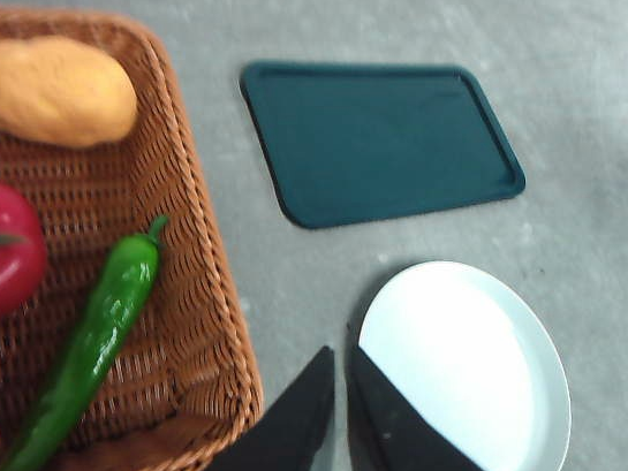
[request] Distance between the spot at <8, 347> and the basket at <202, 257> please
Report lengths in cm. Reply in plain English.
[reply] Roughly 11.5 centimetres.
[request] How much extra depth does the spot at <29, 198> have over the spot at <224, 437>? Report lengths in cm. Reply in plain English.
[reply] Roughly 7.4 centimetres farther from the camera.
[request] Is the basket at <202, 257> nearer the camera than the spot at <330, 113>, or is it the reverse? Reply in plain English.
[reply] The basket at <202, 257> is in front.
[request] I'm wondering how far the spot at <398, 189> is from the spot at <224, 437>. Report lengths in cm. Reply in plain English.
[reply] I get 27.0 centimetres.
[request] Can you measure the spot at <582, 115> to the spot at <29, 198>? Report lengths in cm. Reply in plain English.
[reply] Roughly 59.5 centimetres.
